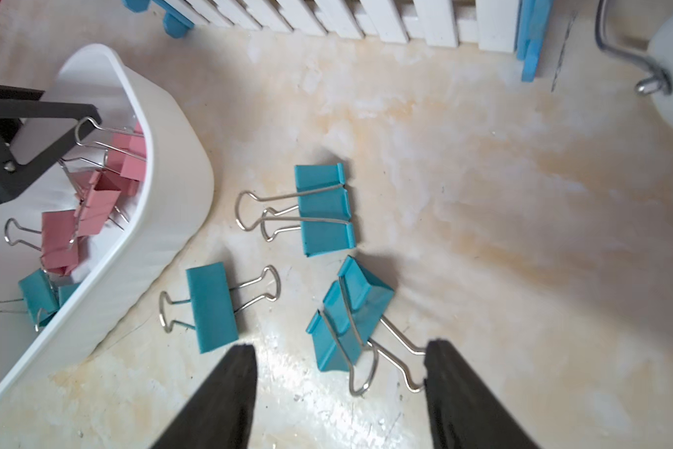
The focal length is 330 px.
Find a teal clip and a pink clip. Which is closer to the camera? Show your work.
Teal clip: pixel (324, 227), depth ~ 19.6 cm
Pink clip: pixel (101, 194), depth ~ 26.5 cm
Compare the depths: 19.6 < 26.5
Answer: teal clip
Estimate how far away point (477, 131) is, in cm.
18.5
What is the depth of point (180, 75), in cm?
30.4
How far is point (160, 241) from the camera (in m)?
0.220
